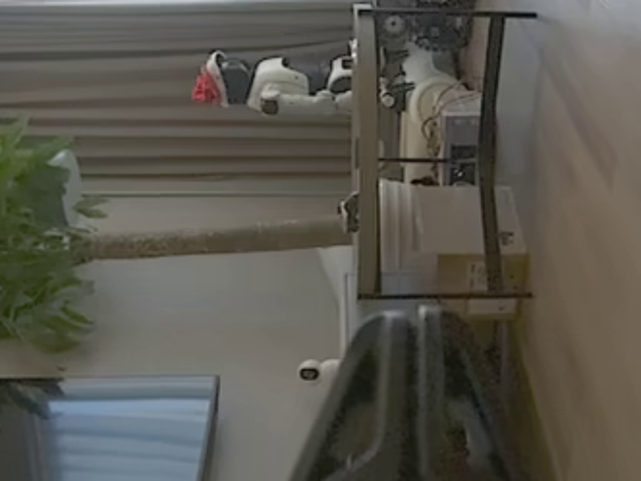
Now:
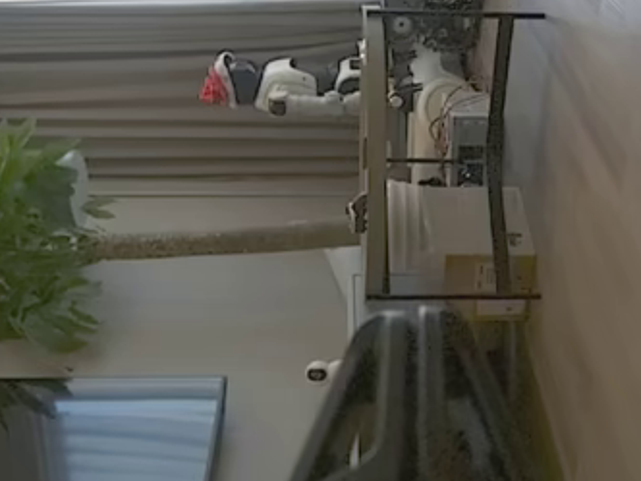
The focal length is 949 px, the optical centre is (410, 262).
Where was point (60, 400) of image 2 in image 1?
[53, 400]
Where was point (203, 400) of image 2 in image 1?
[196, 400]
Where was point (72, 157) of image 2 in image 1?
[64, 156]
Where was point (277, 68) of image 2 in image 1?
[269, 67]
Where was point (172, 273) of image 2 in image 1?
[165, 272]
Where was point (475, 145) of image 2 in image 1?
[468, 145]
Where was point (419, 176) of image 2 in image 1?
[412, 175]
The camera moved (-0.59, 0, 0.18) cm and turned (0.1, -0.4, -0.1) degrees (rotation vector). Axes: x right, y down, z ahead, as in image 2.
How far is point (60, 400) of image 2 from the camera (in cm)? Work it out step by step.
Same point in image 1: (53, 400)
Lens distortion: small
Without the rotation = (53, 400) rotated by (-0.1, 0.4, 0.1) degrees = (60, 401)
Disparity in y = 401 - 400 = 1 px, too small to triangulate
Depth: about 359.2 cm
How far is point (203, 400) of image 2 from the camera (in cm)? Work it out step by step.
Same point in image 1: (196, 400)
Lens distortion: small
Without the rotation = (196, 400) rotated by (-0.1, 0.4, 0.1) degrees = (203, 401)
Disparity in y = 401 - 400 = 1 px, too small to triangulate
Depth: about 356.0 cm
